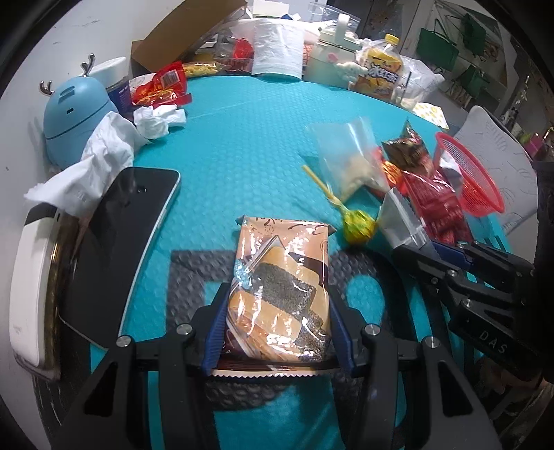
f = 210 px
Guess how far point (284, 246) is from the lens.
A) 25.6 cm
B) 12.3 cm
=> B)
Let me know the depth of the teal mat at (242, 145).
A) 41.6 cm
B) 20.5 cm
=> B)
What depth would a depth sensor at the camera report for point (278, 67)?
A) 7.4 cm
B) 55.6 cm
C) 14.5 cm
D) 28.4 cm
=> D)
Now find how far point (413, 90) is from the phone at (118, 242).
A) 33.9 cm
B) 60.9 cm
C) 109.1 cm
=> B)
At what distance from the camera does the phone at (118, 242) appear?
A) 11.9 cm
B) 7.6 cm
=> A)
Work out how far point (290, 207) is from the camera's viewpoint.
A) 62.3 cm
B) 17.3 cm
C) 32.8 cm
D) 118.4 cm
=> B)
